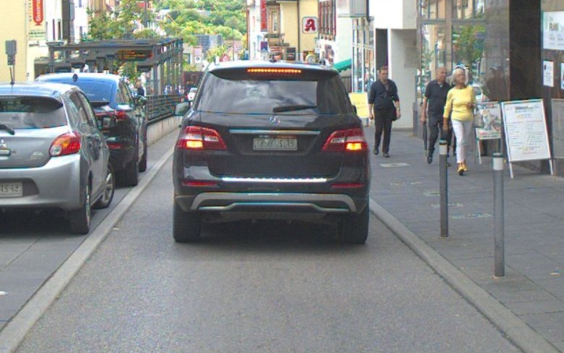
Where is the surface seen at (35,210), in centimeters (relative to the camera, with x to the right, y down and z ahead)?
(-248, 32, 1175)

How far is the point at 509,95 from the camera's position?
2040 centimetres

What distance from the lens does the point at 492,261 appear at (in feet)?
32.5

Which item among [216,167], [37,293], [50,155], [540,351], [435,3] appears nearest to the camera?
[540,351]

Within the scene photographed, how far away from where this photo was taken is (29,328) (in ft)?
24.1

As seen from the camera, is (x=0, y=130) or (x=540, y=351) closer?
(x=540, y=351)

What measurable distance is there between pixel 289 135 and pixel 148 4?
41637 mm

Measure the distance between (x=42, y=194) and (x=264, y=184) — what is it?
232 cm

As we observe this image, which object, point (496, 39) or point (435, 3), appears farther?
point (435, 3)

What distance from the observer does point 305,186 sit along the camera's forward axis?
34.6ft

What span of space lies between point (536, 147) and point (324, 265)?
829cm

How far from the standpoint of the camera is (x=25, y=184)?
1141 centimetres

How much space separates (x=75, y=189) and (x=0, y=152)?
80 centimetres

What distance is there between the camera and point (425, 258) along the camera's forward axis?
10603mm

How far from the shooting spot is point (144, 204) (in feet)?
49.3

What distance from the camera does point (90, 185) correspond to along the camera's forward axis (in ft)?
38.3

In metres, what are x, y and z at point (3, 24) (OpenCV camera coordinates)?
(-15.99, -8.30, 66.13)

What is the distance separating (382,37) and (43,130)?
27.3 meters

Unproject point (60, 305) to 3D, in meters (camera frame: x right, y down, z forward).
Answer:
(-1.54, 0.85, 8.15)

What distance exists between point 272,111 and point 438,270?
6.69 feet

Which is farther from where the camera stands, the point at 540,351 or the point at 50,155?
the point at 50,155

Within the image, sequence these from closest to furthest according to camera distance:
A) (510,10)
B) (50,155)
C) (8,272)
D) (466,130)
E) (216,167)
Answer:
1. (8,272)
2. (216,167)
3. (50,155)
4. (466,130)
5. (510,10)

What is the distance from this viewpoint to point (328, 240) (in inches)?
441
